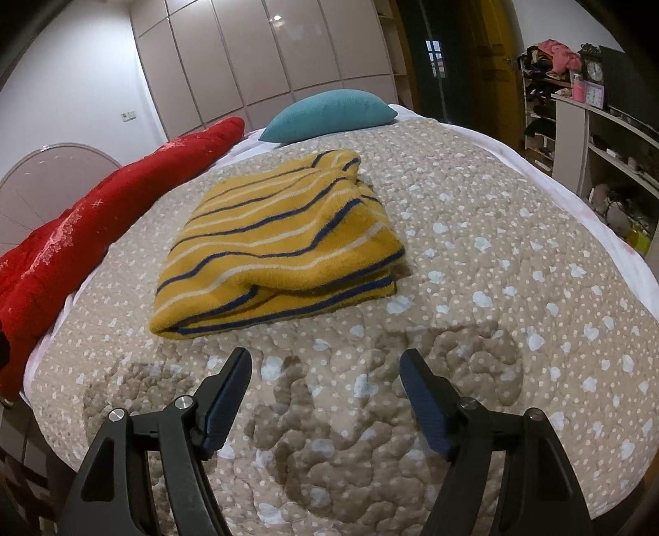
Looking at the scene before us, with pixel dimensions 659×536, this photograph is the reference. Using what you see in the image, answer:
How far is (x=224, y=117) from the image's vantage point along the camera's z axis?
5.758ft

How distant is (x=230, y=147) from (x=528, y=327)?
1257mm

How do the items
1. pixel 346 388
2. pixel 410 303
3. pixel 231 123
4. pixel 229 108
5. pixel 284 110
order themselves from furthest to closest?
pixel 229 108 → pixel 231 123 → pixel 284 110 → pixel 410 303 → pixel 346 388

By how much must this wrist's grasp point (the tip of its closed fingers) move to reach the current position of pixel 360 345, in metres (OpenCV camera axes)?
(0.020, 0.002, 0.022)

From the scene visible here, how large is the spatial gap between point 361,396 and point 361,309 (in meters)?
0.062

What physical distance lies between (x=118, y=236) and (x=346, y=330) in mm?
698

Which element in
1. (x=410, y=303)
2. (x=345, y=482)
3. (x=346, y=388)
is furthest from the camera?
(x=410, y=303)

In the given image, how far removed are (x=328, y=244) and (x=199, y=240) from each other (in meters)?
0.116

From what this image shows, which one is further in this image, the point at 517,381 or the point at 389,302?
the point at 389,302

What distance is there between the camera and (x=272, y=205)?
21.0cm

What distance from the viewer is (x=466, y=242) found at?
0.629 ft

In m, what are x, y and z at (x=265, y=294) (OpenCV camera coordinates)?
(-0.041, 0.008, 0.171)

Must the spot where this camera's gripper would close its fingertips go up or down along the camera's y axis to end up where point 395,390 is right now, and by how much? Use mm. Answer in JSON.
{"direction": "down", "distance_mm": 22}

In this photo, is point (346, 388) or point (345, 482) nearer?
point (345, 482)

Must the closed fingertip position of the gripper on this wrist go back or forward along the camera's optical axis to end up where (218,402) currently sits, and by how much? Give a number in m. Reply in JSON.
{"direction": "back", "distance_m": 0.053}

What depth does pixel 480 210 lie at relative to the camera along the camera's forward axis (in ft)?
0.720

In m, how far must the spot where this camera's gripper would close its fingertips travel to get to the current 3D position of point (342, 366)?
0.022

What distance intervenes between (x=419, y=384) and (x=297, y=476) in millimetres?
84

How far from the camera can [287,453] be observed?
11.5 centimetres

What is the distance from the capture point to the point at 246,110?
5.677ft

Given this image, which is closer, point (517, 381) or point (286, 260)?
point (517, 381)

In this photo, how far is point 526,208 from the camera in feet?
0.677

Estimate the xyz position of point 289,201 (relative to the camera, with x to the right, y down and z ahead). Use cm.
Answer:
(-3.0, -7.0, 20.6)

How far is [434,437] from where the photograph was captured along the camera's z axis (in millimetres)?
66

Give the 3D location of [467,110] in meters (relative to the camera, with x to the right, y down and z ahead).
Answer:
(1.730, -2.101, 2.181)

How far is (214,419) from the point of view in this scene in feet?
0.228

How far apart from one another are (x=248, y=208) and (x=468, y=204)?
228 mm
